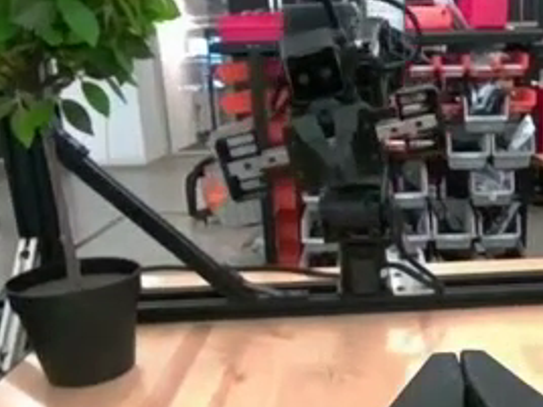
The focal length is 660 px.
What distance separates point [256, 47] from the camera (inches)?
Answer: 99.0
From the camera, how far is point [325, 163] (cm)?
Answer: 50.3
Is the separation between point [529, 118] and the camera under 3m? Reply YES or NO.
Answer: YES
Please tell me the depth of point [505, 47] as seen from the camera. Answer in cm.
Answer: 211.0
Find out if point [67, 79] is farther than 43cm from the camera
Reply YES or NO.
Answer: YES
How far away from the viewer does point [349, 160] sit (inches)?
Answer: 20.0
